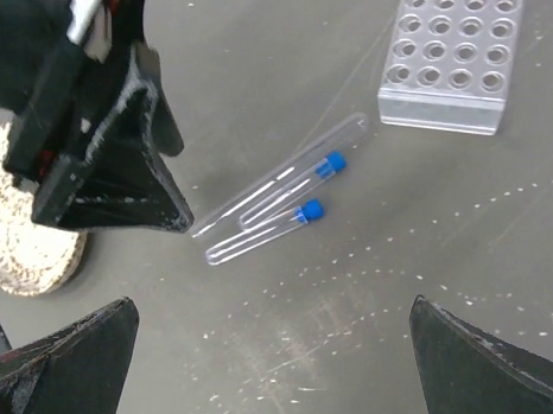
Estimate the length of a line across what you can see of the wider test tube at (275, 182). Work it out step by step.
Physical size ≈ 15.0 cm
Edges: (194, 236), (368, 121)
Size in the image = √((368 − 194)² + (236 − 121)²) = 209 px
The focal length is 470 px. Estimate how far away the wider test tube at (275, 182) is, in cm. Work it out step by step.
Distance = focal length × physical size / size in the image = 470 × 15.0 / 209 = 33.7 cm
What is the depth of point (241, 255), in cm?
32.9
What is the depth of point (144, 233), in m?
0.354
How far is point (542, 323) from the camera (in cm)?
27.1
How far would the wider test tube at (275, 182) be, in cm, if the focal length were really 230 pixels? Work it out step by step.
Distance = focal length × physical size / size in the image = 230 × 15.0 / 209 = 16.5 cm
